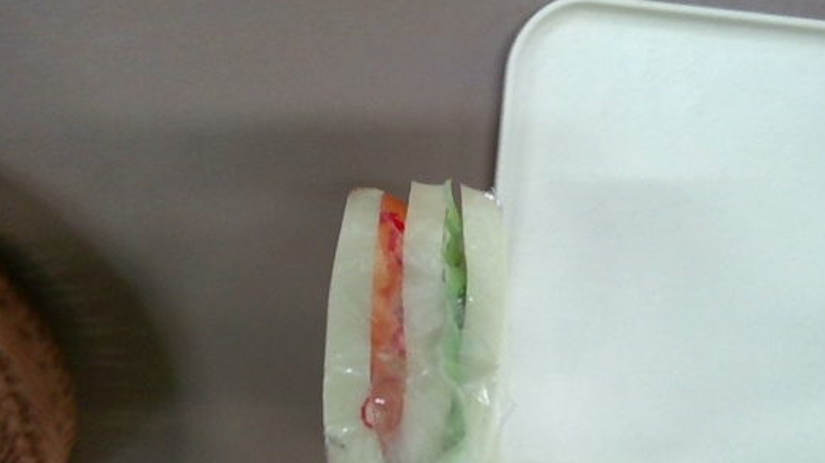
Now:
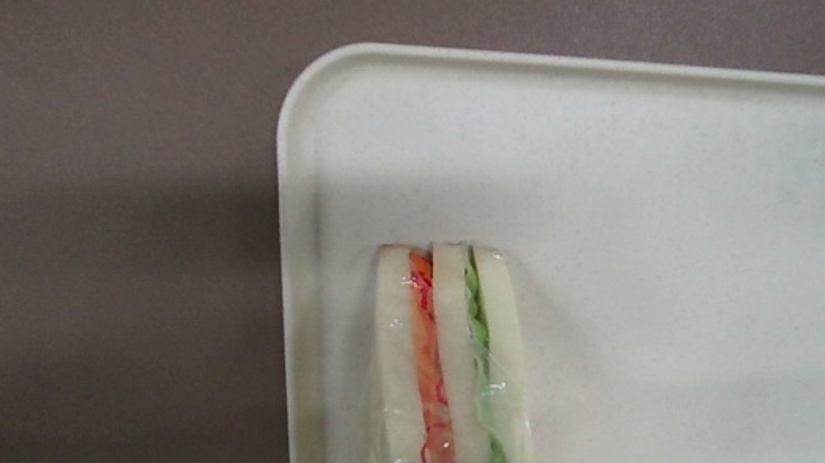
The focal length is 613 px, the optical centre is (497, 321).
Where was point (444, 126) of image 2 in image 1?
[631, 63]
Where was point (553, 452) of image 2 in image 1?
[682, 330]
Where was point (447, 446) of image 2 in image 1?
moved
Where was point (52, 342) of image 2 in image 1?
[305, 221]
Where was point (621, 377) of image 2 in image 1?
[743, 272]
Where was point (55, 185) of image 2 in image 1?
[323, 96]
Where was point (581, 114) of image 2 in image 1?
[740, 57]
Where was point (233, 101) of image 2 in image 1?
[468, 35]
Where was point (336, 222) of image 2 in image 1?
[536, 136]
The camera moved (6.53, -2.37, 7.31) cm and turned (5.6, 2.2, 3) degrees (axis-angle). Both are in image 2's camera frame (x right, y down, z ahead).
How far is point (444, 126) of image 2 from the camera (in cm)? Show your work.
Same point in image 1: (631, 63)
Lens distortion: small
With the camera's turn undone = (631, 63) rotated by (-5.6, -2.2, -3) degrees = (591, 127)
Disparity in x = 591 - 444 = 147 px
Pixels from centre = 591 - 497 = 94 px
Depth = (focal length * move right - pixels from centre * move ahead) / disparity = (613 * 6.53 - 94 * 7.31) / 147 = (4002.89 - 687.14) / 147 = 3315.75 / 147 = 22.6 cm
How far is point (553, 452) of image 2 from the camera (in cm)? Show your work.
Same point in image 1: (682, 330)
Lens distortion: small
With the camera's turn undone = (682, 330) rotated by (-5.6, -2.2, -3) degrees = (659, 381)
Disparity in x = 659 - 553 = 106 px
Pixels from centre = 659 - 497 = 162 px
Depth = (focal length * move right - pixels from centre * move ahead) / disparity = (613 * 6.53 - 162 * 7.31) / 106 = (4002.89 - 1184.22) / 106 = 2818.67 / 106 = 26.6 cm
